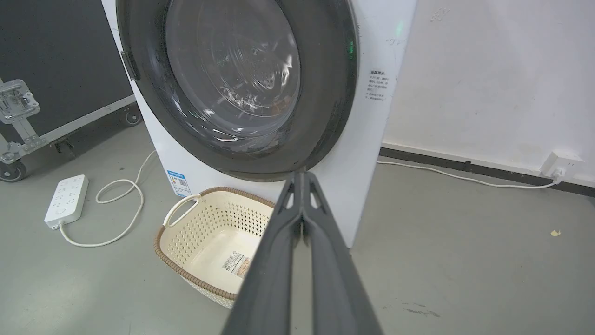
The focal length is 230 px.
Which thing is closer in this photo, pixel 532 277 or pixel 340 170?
pixel 340 170

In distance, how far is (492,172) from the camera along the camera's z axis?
2.885ft

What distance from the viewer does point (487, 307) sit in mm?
520

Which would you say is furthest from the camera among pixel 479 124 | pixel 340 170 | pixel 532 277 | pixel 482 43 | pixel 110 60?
pixel 110 60

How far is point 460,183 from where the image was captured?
2.881 ft

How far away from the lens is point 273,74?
452 mm

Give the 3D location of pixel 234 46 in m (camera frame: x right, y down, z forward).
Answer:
(-0.122, -0.237, 0.448)

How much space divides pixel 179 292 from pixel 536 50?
1.21 meters

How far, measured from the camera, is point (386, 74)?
0.35 meters

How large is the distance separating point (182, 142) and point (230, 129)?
13.0 cm

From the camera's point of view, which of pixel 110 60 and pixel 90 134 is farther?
pixel 90 134

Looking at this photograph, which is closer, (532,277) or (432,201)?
(532,277)

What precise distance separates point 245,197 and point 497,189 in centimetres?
93.9

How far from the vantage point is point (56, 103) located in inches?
33.83

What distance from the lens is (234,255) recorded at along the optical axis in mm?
630

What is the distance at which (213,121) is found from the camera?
0.54 m

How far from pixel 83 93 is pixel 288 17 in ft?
3.62

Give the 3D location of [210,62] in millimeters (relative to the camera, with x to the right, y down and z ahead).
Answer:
(-183, -223, 487)

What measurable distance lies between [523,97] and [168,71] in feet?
3.46

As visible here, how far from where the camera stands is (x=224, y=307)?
52.5 cm

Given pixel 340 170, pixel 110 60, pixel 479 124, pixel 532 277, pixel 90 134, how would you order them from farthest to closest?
pixel 90 134, pixel 110 60, pixel 479 124, pixel 532 277, pixel 340 170

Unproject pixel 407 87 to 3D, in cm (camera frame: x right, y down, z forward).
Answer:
(40.8, -28.5, 82.1)

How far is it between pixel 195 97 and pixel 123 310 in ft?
1.74
